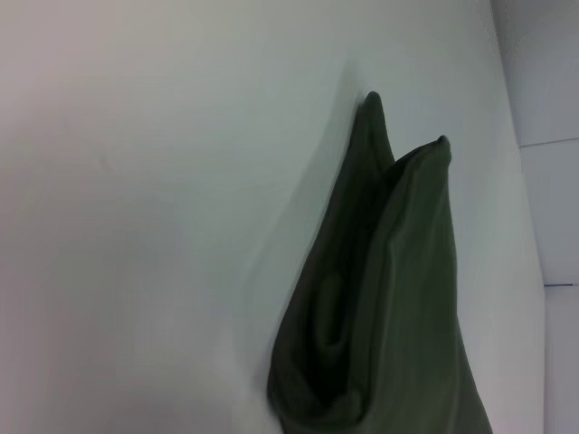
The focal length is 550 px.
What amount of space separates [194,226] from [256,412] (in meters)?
0.07

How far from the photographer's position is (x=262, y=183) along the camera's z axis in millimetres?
217

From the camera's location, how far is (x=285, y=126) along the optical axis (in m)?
0.24

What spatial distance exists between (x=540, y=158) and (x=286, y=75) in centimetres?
85.1

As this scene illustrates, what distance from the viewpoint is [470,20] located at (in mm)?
670

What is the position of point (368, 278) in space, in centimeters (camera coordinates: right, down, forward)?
(4.4, 3.0, 28.3)

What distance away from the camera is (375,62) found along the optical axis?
1.153 ft

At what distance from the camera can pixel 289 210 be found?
0.23 meters

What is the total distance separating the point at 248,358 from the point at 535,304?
93.9 cm

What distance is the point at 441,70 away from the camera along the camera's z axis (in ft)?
1.68

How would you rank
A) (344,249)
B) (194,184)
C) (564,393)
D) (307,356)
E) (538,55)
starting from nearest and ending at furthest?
(194,184) → (307,356) → (344,249) → (538,55) → (564,393)

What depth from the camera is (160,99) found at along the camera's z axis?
0.558 ft

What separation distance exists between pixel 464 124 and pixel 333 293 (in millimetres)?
384

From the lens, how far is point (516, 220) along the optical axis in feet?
2.87

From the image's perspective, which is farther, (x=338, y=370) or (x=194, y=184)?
(x=338, y=370)

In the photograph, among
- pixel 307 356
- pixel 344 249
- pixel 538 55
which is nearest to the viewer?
pixel 307 356

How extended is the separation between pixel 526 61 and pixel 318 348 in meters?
0.77

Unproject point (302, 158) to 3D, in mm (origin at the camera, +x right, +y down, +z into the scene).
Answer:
(9, -28, 249)

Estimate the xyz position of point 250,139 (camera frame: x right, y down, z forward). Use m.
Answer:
(-0.013, -0.031, 0.212)

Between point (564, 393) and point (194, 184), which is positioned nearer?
point (194, 184)

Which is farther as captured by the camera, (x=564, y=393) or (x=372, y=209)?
(x=564, y=393)

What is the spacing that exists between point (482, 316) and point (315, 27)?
0.40 m

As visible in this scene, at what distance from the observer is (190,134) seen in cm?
18.0
